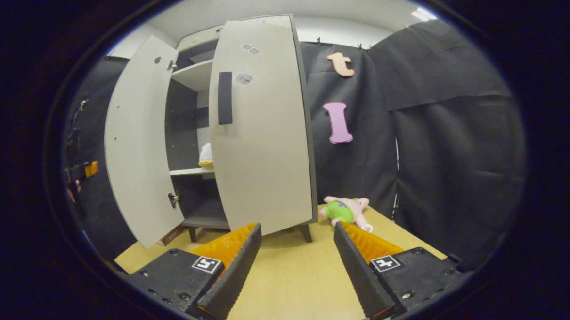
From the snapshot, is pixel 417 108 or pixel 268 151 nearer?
pixel 268 151

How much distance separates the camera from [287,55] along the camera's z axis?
38.0cm

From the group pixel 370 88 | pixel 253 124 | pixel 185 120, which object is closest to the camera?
pixel 253 124

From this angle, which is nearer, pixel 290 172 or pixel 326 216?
pixel 290 172

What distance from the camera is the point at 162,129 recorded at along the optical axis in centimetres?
41.6

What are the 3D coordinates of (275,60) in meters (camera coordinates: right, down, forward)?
(-0.033, -0.330, 0.366)

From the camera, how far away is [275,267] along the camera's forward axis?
359mm

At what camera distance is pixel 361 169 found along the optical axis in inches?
37.71

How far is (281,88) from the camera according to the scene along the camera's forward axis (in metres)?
0.383

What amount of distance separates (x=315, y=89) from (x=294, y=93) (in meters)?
0.666

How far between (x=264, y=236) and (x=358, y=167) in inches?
30.13

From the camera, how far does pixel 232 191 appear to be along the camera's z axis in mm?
351

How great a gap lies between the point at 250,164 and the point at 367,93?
106.4cm

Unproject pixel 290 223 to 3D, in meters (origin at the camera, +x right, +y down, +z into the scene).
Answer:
(0.014, 0.207, 0.411)

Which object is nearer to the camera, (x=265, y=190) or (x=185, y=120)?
(x=265, y=190)

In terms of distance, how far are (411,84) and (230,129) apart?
1053 millimetres

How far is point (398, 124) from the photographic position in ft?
2.794

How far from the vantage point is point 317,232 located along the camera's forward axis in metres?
0.542

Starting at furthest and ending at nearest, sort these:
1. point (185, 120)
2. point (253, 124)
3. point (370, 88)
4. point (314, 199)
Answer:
point (370, 88)
point (185, 120)
point (314, 199)
point (253, 124)

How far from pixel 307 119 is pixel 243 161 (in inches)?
8.70

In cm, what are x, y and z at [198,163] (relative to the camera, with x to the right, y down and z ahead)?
(-42.8, 1.8, 68.1)

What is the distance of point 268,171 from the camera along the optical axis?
382 millimetres

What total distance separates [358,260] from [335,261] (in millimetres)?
407
